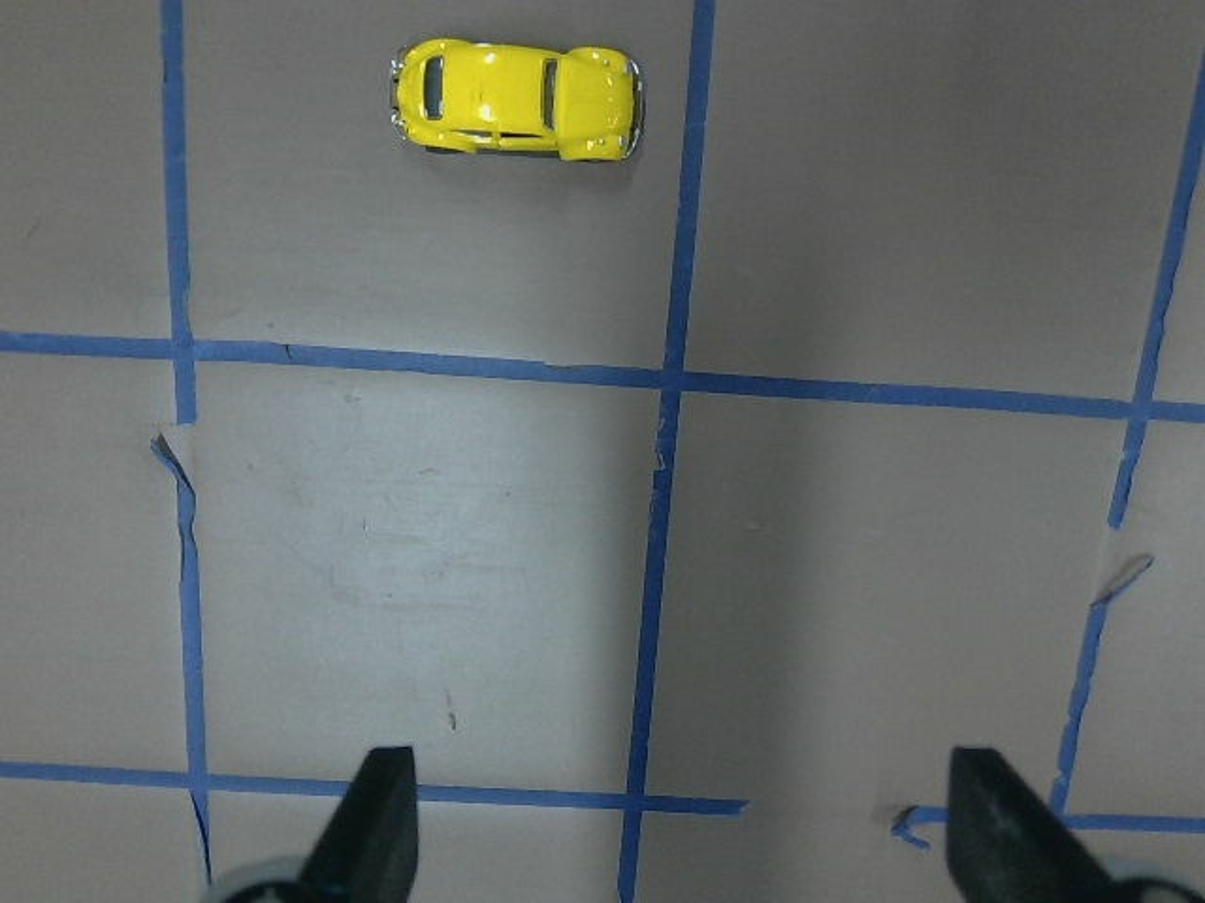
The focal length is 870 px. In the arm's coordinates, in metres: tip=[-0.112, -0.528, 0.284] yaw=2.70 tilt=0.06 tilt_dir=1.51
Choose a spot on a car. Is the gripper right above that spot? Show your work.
Car: pixel (462, 95)
Where the gripper would land: (621, 468)
Offset right in the picture ≈ -0.068 m
Offset up in the picture ≈ 0.174 m
Picture right, in the arm's axes = (cos(yaw), sin(yaw)) = (cos(2.70), sin(2.70)) = (-0.904, 0.427)
Picture up, in the arm's axes = (-sin(yaw), cos(yaw)) = (-0.427, -0.904)
Move = offset right × picture right + offset up × picture up = -0.068 × (-0.904, 0.427) + 0.174 × (-0.427, -0.904) = (-0.013, -0.186) m
Target = tip + move = (-0.112, -0.528) + (-0.013, -0.186) = (-0.125, -0.714) m
Distance to move = √((-0.013)² + (-0.186)²) = 0.186 m
Lined up (within 0.02 m)? 0.186 ≥ 0.02, so no
